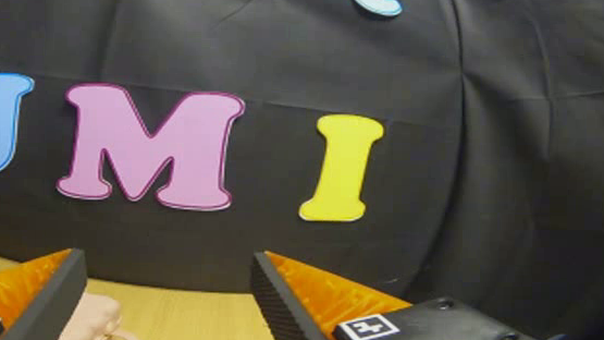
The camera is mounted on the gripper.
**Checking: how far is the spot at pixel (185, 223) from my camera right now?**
64.7 cm, roughly.

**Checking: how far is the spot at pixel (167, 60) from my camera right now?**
58.0 cm, roughly.

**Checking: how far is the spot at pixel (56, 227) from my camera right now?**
55.3 cm, roughly.

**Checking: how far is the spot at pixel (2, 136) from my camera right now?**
47.6 cm, roughly.

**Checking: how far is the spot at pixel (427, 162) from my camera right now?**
83.9 cm, roughly.

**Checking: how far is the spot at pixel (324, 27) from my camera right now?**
68.9 cm, roughly.

